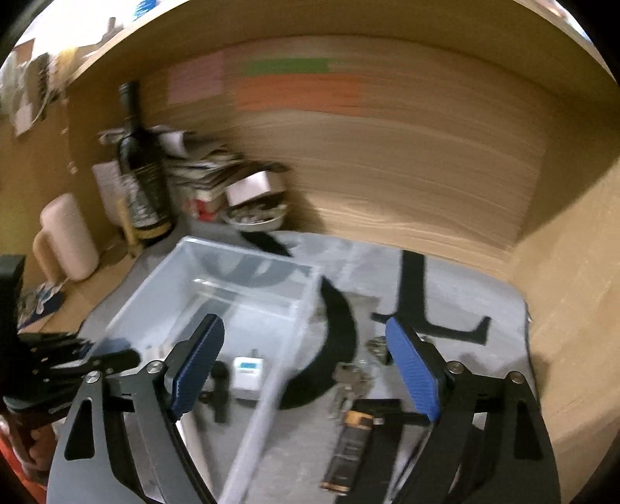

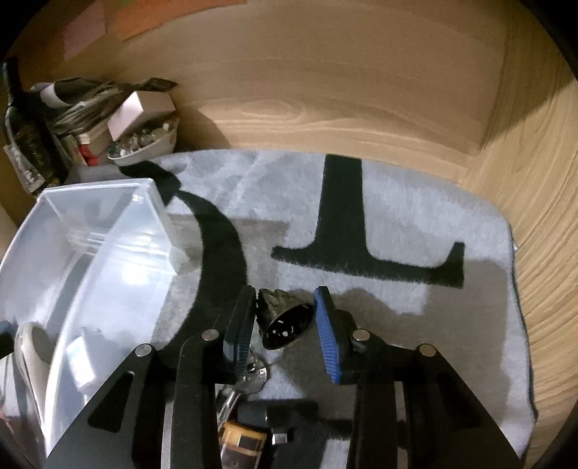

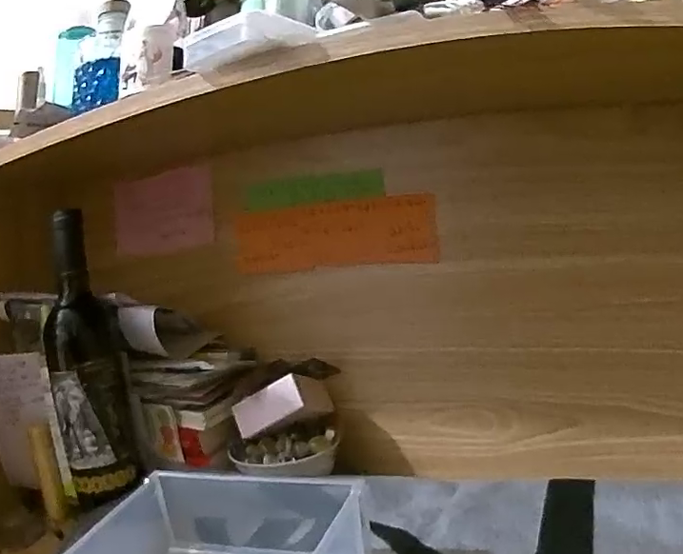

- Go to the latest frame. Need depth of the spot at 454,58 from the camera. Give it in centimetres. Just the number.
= 32.4
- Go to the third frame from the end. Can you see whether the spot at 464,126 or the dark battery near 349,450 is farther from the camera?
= spot at 464,126
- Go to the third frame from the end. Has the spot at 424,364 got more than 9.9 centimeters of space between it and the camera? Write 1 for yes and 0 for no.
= 0
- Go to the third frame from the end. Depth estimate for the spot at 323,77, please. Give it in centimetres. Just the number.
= 27.8
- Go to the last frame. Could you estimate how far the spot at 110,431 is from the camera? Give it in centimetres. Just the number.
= 47.2
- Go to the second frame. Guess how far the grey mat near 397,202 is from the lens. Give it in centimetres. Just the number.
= 19.2
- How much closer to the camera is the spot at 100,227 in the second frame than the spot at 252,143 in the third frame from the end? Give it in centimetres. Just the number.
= 23.5
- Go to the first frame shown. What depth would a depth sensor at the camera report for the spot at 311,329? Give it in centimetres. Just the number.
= 25.5
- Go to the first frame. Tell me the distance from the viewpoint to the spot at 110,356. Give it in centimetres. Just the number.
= 13.6
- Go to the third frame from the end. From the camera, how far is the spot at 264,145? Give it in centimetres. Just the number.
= 37.5
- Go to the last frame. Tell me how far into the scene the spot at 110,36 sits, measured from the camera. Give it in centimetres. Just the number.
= 45.0
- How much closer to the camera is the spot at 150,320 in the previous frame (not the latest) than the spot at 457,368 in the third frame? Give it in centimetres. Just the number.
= 39.7
